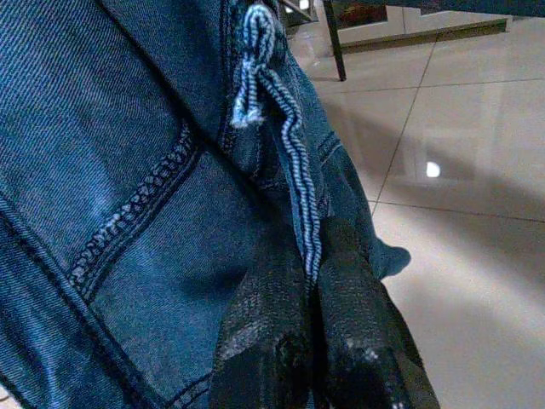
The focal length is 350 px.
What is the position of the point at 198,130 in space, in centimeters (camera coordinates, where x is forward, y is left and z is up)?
(11.0, 2.4, 2.3)

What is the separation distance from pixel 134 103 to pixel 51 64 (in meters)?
0.023

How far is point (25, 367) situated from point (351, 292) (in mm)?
109

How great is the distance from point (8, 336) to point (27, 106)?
0.234ft

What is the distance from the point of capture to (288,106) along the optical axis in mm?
66

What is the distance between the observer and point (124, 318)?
121 mm

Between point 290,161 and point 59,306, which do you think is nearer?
point 290,161

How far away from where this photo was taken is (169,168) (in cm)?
10.9

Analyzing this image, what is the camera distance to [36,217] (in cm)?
10.4

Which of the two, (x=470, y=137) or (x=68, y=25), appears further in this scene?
(x=470, y=137)

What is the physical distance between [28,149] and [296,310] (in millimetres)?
89

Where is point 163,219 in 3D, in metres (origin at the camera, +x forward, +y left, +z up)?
(0.111, 0.035, -0.006)

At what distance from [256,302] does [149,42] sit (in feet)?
0.264

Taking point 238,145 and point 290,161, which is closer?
point 290,161

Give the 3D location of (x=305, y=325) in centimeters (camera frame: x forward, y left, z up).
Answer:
(6.0, -0.6, -2.2)

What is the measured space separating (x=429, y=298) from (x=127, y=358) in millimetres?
716

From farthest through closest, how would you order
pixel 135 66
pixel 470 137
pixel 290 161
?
pixel 470 137, pixel 135 66, pixel 290 161

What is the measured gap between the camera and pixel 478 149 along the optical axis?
0.890 m

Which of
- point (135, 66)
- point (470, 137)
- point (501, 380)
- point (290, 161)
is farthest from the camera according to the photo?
point (470, 137)

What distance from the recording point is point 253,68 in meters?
0.063

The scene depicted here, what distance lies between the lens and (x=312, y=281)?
71mm

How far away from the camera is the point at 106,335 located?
0.122 meters

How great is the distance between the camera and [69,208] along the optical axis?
0.105 meters
